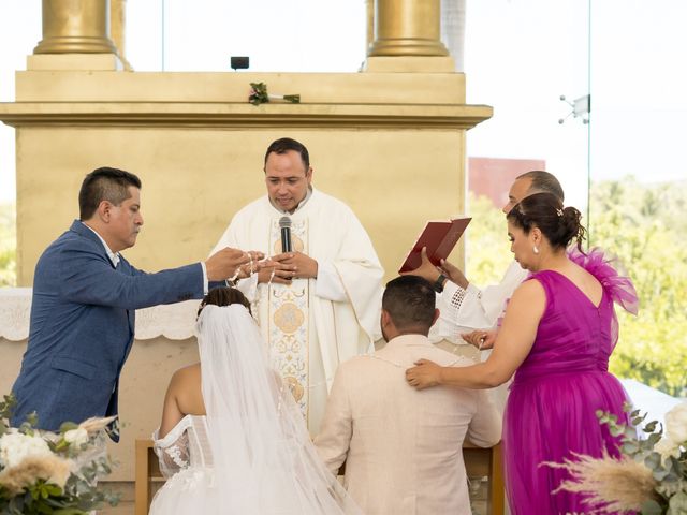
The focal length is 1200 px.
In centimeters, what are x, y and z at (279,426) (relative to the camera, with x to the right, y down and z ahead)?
(-22, 58, 411)

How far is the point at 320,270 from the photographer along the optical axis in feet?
16.1

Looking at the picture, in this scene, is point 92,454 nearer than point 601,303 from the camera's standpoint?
Yes

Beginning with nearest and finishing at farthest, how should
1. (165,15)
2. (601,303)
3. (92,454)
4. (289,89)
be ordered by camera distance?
(92,454), (601,303), (289,89), (165,15)

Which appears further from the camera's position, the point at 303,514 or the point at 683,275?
the point at 683,275

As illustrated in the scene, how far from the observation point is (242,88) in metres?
6.48

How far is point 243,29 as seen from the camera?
9.28 m

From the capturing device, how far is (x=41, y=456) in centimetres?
240

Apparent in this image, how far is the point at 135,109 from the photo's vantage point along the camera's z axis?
20.8ft

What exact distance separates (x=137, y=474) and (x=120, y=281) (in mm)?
664

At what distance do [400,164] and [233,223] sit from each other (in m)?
1.59

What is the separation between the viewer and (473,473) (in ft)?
14.3

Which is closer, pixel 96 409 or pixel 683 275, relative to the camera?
pixel 96 409

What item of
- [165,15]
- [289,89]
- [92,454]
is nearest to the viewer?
[92,454]

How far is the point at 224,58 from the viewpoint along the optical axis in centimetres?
926

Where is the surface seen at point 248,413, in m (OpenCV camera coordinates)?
(-0.33, 0.53, 4.09)

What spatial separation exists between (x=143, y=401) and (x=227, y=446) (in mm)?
1662

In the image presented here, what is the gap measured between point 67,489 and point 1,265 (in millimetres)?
9585

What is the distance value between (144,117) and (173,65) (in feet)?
9.06

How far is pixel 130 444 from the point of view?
5.58m

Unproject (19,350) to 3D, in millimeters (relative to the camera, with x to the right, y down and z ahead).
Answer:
(-1476, 423, 5457)

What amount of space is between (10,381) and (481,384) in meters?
2.69

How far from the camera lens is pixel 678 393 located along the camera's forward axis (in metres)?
9.88
